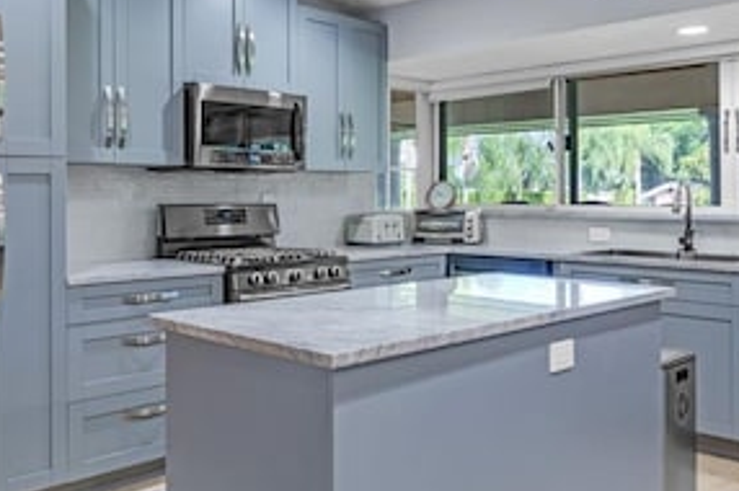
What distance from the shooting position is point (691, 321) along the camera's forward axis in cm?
398

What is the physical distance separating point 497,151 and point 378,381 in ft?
13.0

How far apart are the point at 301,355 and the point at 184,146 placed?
2323 millimetres

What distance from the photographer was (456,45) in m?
4.81

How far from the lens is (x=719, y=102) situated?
4.59m

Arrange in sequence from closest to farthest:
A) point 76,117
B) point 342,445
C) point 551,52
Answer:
point 342,445, point 76,117, point 551,52

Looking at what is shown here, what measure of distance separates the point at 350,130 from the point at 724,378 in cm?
236

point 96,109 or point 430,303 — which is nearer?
point 430,303

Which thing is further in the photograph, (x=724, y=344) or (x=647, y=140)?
(x=647, y=140)

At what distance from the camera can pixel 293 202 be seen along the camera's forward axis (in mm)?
4886

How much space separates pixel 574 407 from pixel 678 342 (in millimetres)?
1833

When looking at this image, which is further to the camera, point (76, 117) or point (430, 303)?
point (76, 117)

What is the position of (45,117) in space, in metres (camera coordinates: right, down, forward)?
(-1.23, -0.49, 2.94)

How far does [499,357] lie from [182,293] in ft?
5.87

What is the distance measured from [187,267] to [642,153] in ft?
9.23

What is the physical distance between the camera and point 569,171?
5.20 metres

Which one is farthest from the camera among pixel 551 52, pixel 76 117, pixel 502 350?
pixel 551 52

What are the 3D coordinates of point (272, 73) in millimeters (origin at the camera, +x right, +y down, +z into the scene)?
(-530, -933, 4277)

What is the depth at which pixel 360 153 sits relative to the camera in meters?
4.95

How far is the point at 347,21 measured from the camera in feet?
15.7

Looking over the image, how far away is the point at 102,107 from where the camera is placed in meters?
3.49

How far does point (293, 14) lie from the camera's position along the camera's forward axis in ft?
14.4

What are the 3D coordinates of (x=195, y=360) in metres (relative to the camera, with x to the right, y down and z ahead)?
(-0.44, 0.28, 2.03)
